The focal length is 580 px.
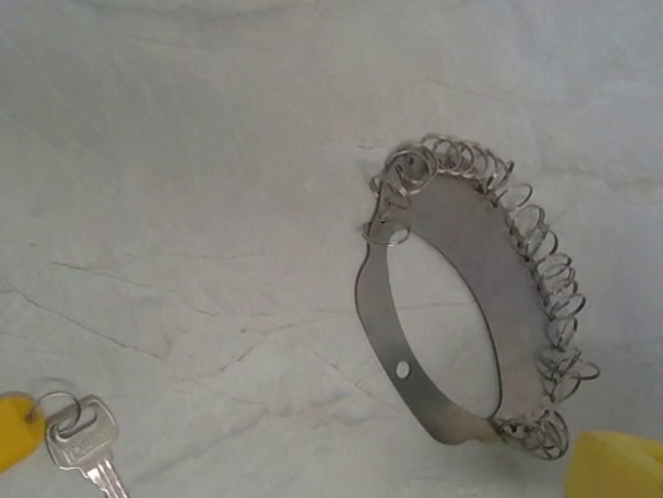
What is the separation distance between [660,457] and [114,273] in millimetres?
185

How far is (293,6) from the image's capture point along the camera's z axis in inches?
10.79

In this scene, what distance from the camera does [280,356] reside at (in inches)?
9.93

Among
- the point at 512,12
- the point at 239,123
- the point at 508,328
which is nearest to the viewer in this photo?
the point at 239,123

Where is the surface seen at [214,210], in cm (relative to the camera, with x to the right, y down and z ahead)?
(-5.0, -1.7, 24.1)

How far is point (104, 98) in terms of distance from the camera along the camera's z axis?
220 millimetres

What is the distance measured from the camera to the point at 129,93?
22.5 centimetres

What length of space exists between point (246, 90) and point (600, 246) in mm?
259

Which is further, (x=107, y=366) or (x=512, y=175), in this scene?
(x=512, y=175)

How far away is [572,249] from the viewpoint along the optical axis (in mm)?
372

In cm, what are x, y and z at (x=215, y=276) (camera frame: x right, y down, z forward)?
(-4.9, 1.1, 23.9)

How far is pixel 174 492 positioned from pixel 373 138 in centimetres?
18.7

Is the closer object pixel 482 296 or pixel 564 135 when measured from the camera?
pixel 482 296

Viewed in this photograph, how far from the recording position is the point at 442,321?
306 mm

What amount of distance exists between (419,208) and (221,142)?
113 mm

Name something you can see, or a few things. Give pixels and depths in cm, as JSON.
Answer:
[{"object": "key", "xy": [90, 459], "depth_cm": 20.4}]

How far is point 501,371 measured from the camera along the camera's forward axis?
0.327 m

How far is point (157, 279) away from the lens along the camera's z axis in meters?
0.225
